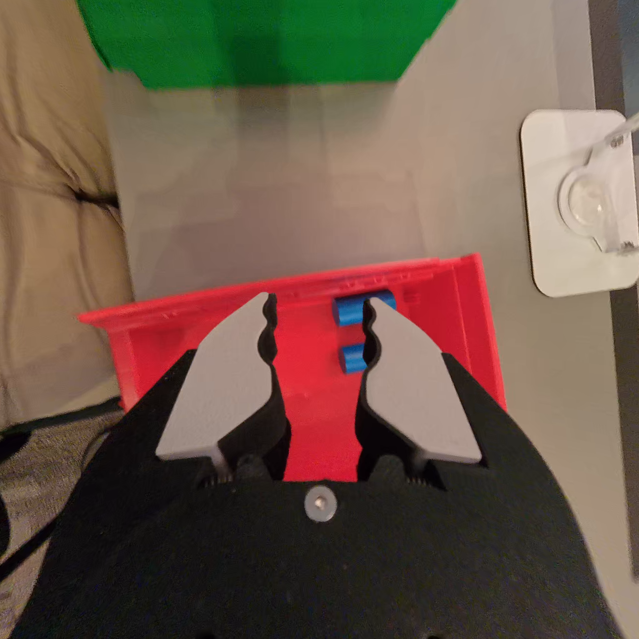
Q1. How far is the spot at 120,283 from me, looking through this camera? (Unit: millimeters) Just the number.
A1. 290

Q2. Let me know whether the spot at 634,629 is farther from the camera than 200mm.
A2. Yes

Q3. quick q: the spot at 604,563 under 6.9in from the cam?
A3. No

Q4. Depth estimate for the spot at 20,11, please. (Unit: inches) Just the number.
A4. 9.6

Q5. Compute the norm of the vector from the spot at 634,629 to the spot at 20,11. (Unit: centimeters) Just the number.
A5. 100.6

